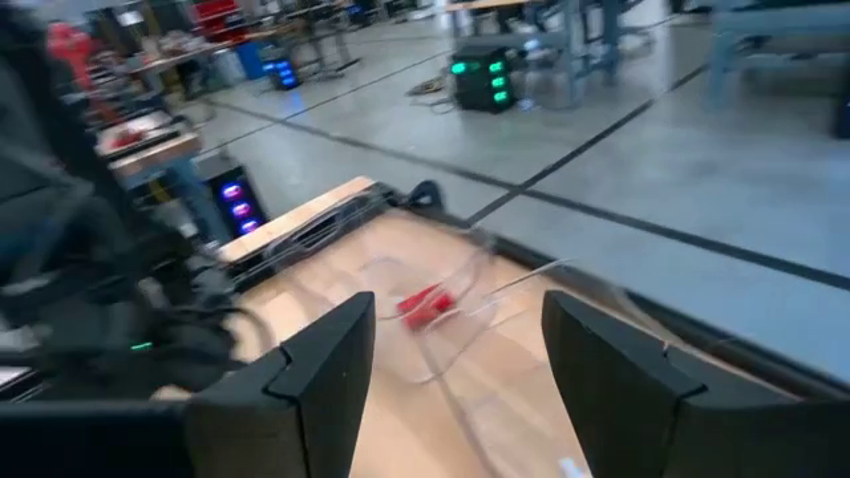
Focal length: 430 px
(1) What two moves in the plane perpendicular to the gripper's axis would put the TCP in line with the red plug block seen at column 420, row 312?
Solution: 0.015 m left, then 0.210 m down.
(2) What advance is still needed to bring the fingertips level with the red plug block seen at column 420, row 312?
Solution: Approximately 0.353 m.
